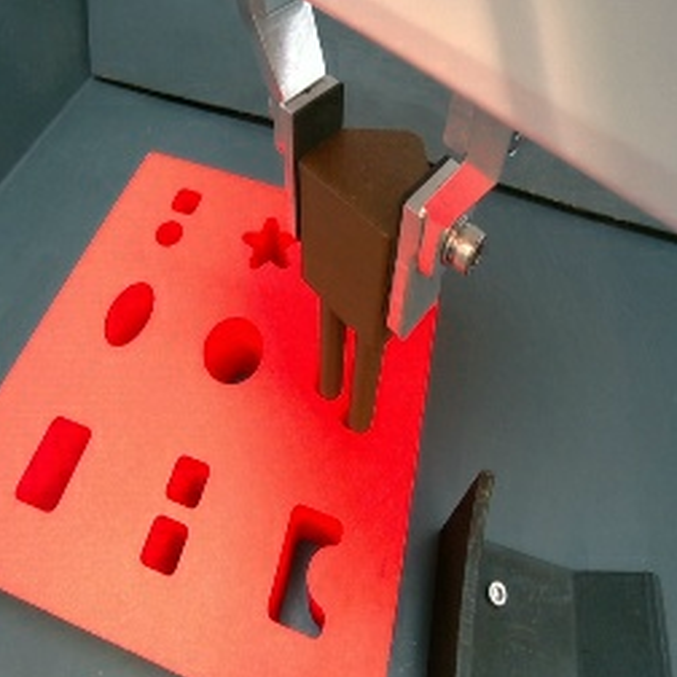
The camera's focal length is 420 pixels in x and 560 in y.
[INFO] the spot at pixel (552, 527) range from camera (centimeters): 26.2
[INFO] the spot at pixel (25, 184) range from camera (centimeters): 37.1
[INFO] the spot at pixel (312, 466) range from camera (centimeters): 21.9
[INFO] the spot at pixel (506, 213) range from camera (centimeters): 38.2
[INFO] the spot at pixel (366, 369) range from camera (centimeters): 16.1
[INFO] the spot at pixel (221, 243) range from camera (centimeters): 28.2
